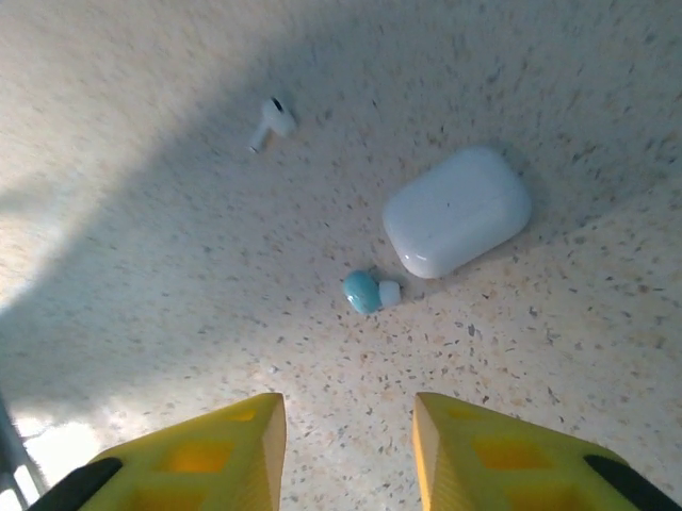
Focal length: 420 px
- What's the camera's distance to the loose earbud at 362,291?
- 19.1 cm
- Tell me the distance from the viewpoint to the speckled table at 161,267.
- 26.0 cm
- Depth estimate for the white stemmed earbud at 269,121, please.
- 23.1 cm
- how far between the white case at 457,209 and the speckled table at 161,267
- 18.5 cm
